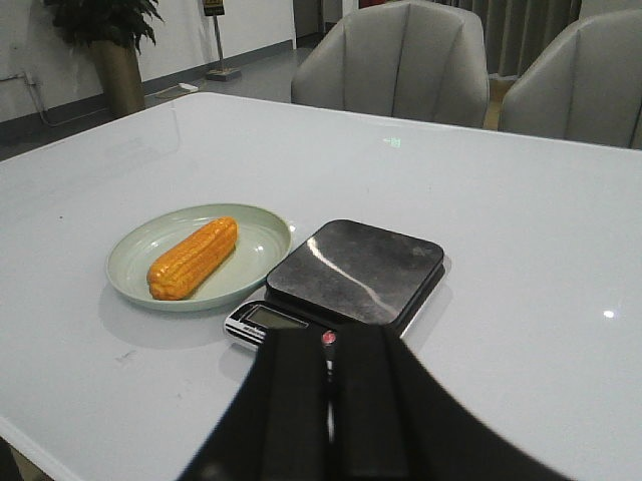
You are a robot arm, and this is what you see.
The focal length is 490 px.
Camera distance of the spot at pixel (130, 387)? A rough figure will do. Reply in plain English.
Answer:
Measured from the camera, the spot at pixel (130, 387) is 41 cm away.
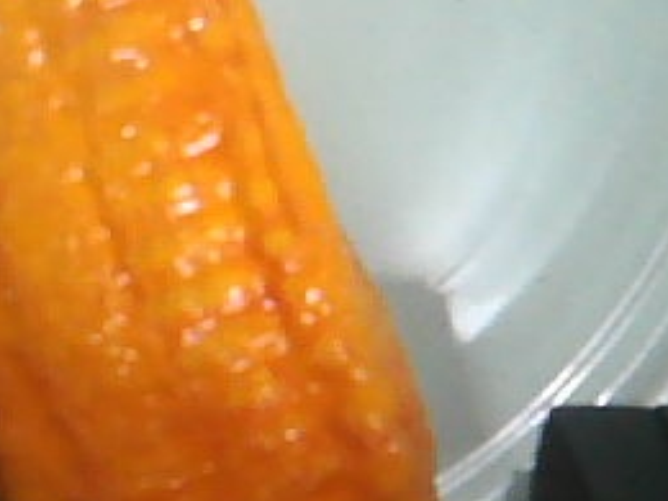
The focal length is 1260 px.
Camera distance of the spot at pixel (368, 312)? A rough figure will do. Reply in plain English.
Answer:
Measured from the camera, the spot at pixel (368, 312) is 11 cm away.
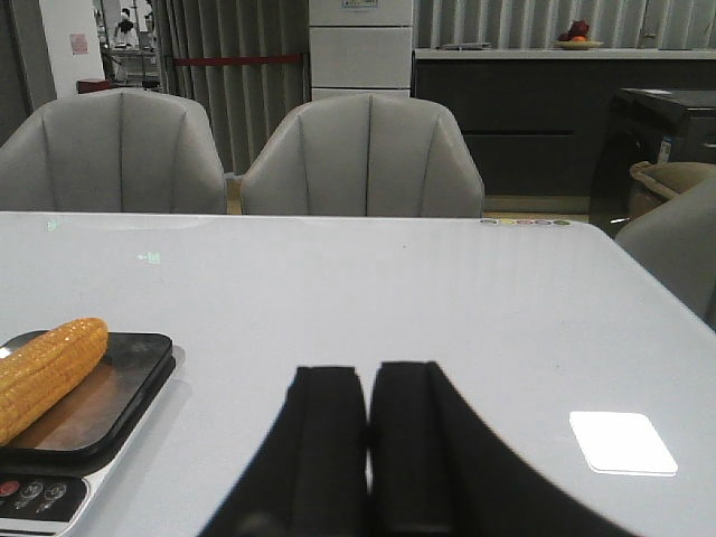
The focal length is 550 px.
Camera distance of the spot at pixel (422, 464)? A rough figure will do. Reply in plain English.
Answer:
Measured from the camera, the spot at pixel (422, 464) is 9 cm away.
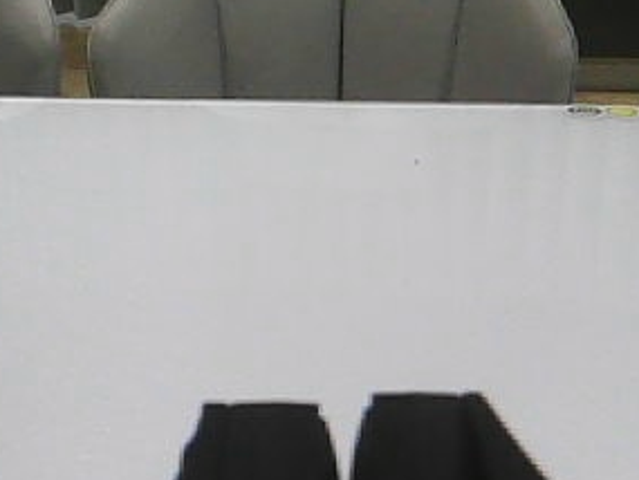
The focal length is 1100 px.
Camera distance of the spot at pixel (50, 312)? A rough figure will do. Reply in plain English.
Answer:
Measured from the camera, the spot at pixel (50, 312) is 57 cm away.
